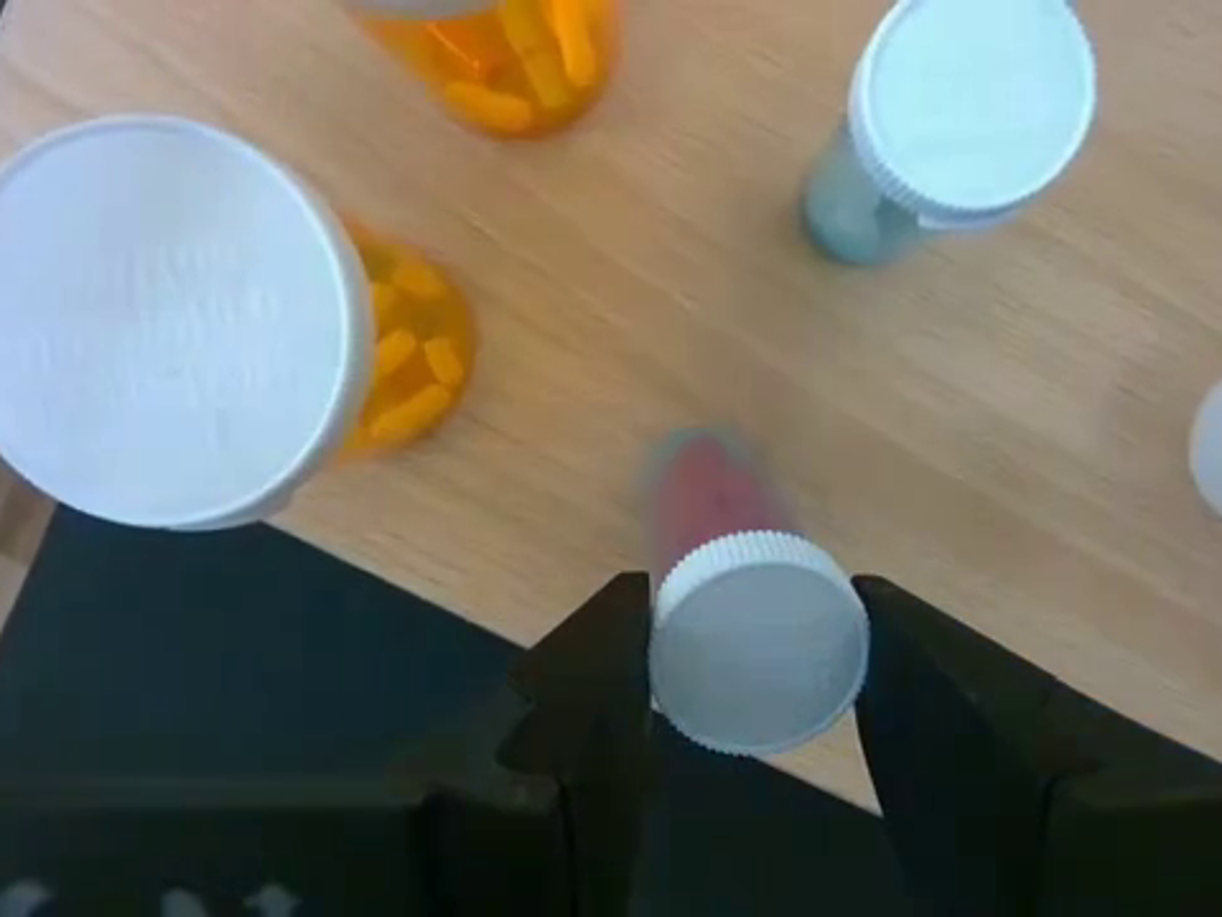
If the small blue-grey bottle seen at <950, 115> were pushed directly away from the centre of the photo, which way would it move in the image, left or right?
=> right
If the camera rolled a half turn around its lens axis, which side of the image would the broad white cap seen at <156, 322> be on, left or right?
=> right
If we keep only the pixel columns to the right of the small blue-grey bottle seen at <950, 115>'s center, is the broad white cap seen at <156, 322>'s center kept?
=> no
Rejecting the object shown lower in the frame, which of the small pink bottle seen at <731, 599> or the small blue-grey bottle seen at <950, 115> would be chosen?
=> the small blue-grey bottle
